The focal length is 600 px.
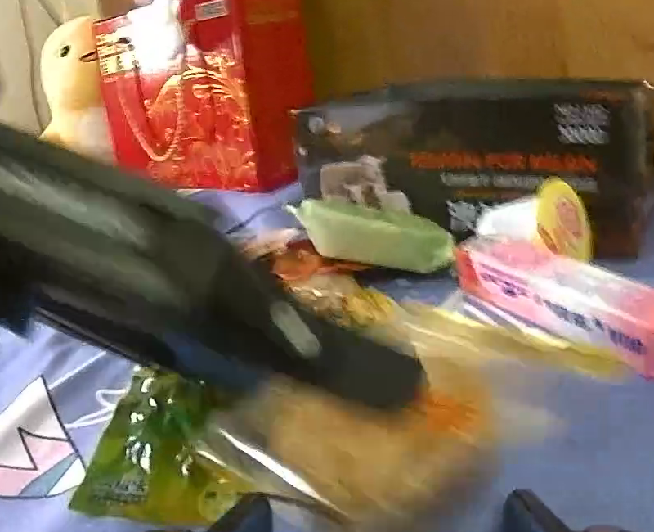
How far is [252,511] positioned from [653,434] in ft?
0.41

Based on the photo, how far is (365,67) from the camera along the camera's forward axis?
566mm

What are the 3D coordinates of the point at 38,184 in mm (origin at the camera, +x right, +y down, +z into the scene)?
(-47, -15, 91)

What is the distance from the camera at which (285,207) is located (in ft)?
1.46

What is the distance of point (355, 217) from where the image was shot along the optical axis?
297 millimetres

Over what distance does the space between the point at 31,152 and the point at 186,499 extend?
127mm

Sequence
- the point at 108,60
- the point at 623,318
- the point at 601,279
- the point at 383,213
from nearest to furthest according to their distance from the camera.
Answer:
the point at 623,318
the point at 601,279
the point at 383,213
the point at 108,60

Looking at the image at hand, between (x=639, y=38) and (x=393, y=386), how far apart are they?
42.7 centimetres

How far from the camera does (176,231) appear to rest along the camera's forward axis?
0.328ft

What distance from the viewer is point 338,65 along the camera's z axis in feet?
1.90

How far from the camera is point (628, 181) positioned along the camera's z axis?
0.865ft

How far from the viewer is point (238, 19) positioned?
0.48 metres

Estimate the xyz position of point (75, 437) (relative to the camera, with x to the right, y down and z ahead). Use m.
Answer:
(-0.105, 0.067, 0.228)

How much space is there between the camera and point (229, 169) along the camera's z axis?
21.16 inches

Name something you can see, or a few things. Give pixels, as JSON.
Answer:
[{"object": "bag", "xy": [368, 450]}]

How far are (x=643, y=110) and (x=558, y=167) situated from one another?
0.05m

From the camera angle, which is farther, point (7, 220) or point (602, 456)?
point (602, 456)

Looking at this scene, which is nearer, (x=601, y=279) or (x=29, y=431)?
(x=601, y=279)
